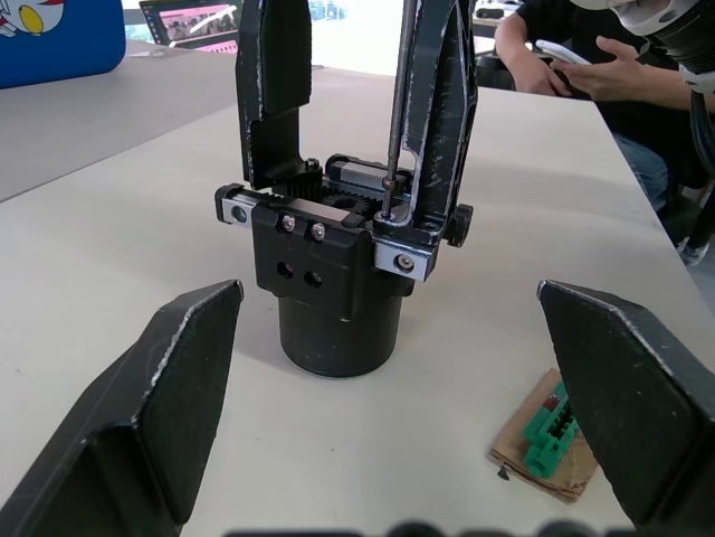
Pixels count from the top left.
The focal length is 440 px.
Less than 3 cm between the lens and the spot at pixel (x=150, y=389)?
No
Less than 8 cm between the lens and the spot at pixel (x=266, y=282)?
No
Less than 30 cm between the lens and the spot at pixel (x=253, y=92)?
Yes
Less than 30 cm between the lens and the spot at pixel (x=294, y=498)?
Yes
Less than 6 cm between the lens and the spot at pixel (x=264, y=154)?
No
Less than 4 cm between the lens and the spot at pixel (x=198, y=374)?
No
